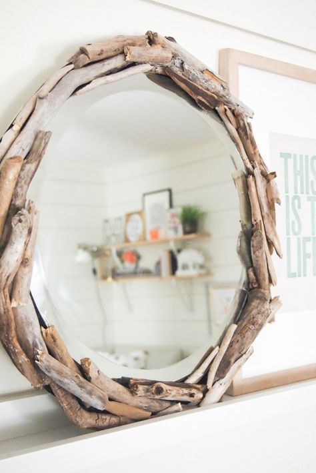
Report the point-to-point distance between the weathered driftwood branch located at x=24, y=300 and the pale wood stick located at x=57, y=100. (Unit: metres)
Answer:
0.33 m
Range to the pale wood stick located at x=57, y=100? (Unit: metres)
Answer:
1.34 m
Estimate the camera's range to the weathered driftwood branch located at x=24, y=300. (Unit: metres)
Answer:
1.30 m
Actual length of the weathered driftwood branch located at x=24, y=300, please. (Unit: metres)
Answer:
0.29 m
